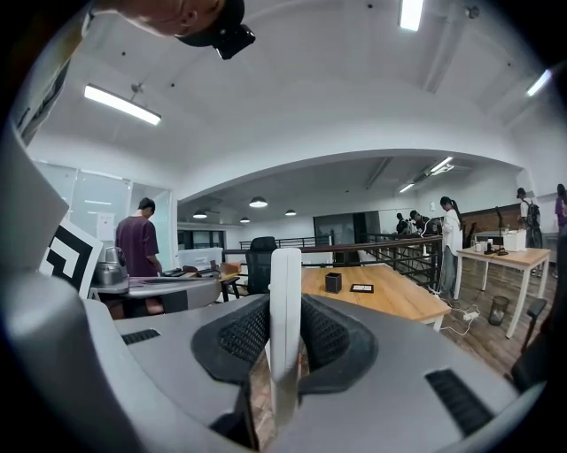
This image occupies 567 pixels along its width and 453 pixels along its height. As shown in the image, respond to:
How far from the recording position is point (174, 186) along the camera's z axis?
266.8 centimetres

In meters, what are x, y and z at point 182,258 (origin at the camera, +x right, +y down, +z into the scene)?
(-1.396, 0.444, 1.515)

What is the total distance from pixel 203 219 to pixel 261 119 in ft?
16.904

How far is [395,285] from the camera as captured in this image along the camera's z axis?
2.620 ft

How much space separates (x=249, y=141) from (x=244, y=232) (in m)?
6.241

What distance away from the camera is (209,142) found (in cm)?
250.0

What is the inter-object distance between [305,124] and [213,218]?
5.744 m

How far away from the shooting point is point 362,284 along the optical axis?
0.931 m

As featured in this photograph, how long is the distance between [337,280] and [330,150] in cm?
166.8

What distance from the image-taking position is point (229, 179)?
2217 millimetres

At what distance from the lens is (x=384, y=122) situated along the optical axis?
143.7cm

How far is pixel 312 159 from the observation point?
1781 millimetres

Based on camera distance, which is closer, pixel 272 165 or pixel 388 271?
pixel 388 271

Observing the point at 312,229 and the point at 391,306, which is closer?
the point at 391,306

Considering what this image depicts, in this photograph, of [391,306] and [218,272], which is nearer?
[391,306]

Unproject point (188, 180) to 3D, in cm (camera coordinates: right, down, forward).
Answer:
(-232.2, -109.7, 269.0)

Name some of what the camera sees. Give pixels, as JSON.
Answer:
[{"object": "white remote control", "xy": [285, 302]}]

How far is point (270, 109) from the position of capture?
6.707ft
